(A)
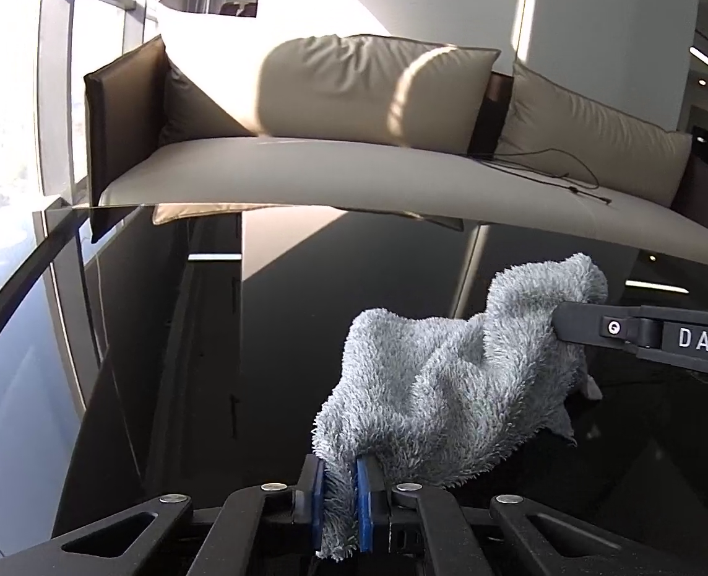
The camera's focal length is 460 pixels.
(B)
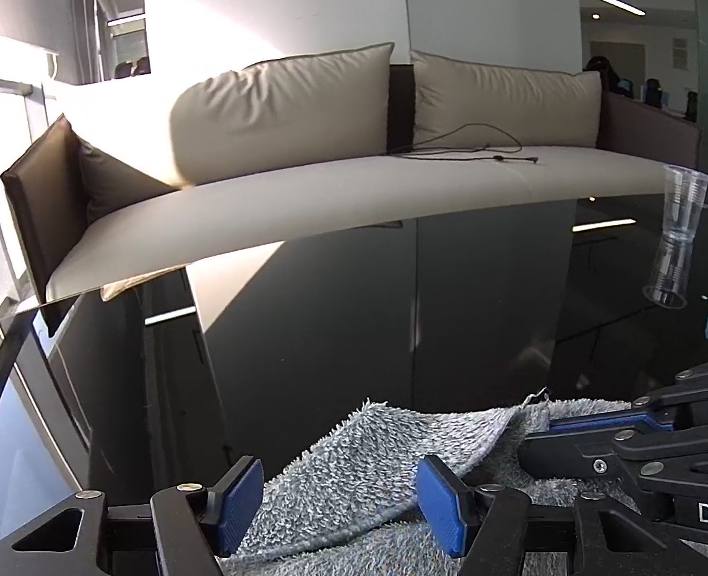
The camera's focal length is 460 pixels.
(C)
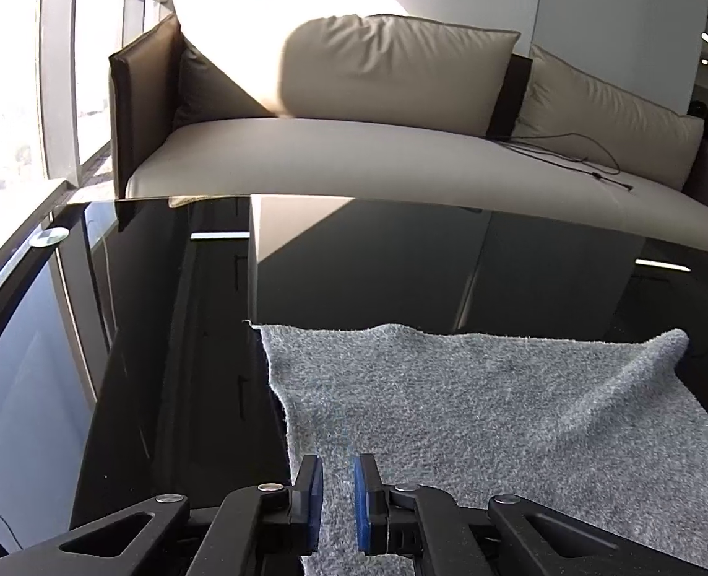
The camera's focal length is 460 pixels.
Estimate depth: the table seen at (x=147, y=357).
0.8 ft.

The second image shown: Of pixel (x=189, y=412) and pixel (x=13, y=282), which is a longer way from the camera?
Pixel (x=13, y=282).

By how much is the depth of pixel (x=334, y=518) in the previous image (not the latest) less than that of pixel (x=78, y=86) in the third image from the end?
5.4 ft.

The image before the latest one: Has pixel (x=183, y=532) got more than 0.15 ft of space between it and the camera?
Yes.

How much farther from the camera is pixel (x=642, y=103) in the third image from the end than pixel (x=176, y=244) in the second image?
2.9 ft.

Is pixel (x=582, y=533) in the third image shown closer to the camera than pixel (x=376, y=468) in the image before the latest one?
Yes.

